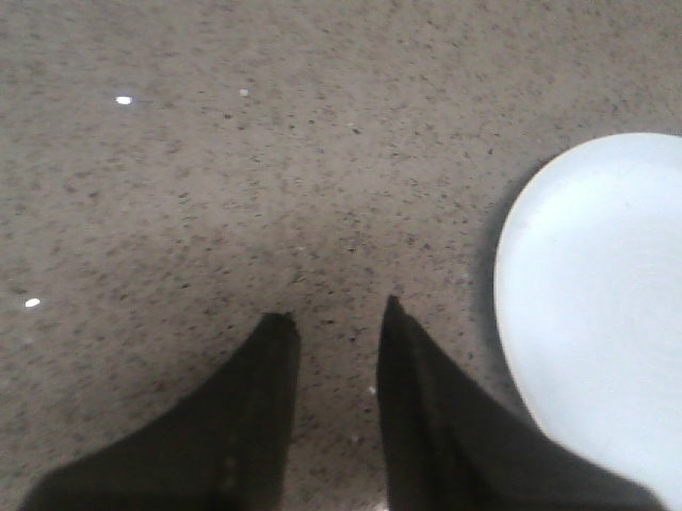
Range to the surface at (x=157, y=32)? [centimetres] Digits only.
26.7
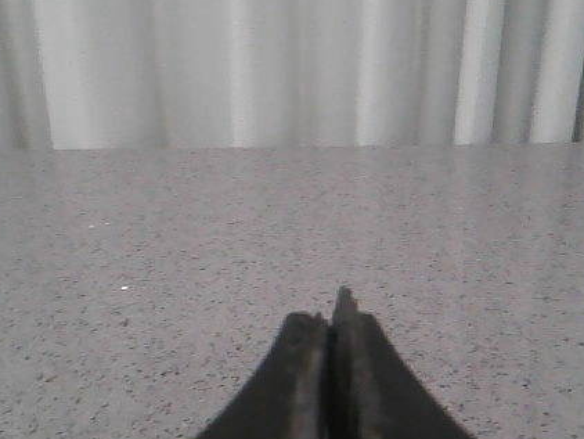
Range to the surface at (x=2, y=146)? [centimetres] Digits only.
71.5
